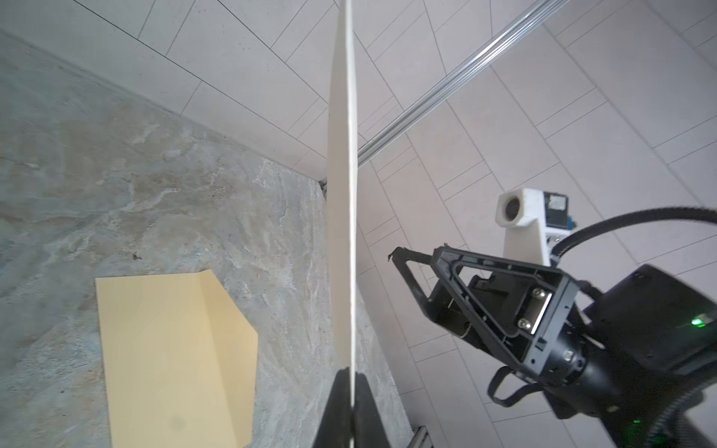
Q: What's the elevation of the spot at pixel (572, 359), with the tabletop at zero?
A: ~35.5 cm
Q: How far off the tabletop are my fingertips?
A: ~27.9 cm
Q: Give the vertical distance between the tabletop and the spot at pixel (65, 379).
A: ~0.0 cm
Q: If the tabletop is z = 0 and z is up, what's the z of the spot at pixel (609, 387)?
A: ~36.7 cm
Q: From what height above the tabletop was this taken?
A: ~34.5 cm
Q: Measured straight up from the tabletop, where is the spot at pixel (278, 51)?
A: ~19.9 cm
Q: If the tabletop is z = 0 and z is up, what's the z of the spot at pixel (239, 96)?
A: ~8.3 cm
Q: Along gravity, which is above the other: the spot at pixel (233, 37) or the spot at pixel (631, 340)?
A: The spot at pixel (631, 340)
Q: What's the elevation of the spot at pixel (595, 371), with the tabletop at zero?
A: ~36.5 cm
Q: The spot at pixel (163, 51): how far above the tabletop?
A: ~7.7 cm
